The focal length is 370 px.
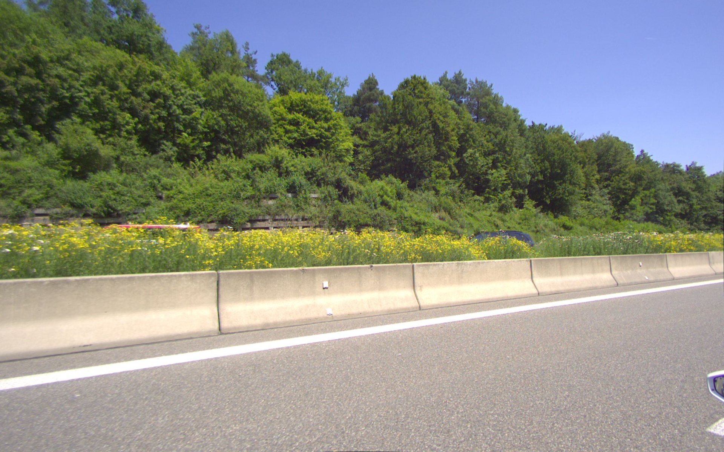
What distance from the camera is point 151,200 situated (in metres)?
25.0

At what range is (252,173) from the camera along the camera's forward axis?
29.3m

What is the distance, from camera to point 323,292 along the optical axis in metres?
6.14

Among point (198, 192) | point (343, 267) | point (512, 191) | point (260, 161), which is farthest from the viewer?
point (512, 191)

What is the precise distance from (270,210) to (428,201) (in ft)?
60.9

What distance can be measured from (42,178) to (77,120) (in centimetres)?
648

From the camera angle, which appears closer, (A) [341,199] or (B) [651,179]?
(A) [341,199]

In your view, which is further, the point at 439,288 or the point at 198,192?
the point at 198,192

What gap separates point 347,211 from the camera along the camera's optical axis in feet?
106

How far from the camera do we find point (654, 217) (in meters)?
75.3

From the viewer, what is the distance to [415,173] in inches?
1724

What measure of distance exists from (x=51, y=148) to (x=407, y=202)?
28.5 m

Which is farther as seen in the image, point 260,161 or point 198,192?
point 260,161

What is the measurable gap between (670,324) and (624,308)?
1.19m

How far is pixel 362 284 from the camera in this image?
6493 mm

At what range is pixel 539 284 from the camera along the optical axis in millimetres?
8796

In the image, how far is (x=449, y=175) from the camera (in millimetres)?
51090

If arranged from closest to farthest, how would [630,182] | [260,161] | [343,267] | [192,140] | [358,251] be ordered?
[343,267]
[358,251]
[260,161]
[192,140]
[630,182]

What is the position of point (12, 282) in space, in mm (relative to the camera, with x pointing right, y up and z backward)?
(-3994, -587, -4211)

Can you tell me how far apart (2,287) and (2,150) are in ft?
88.0

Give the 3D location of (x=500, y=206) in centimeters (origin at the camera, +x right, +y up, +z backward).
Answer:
(1886, 292, -5139)

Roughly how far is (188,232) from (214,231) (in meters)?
0.65

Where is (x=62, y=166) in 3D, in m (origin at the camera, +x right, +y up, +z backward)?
(-18.64, 3.71, -22.86)
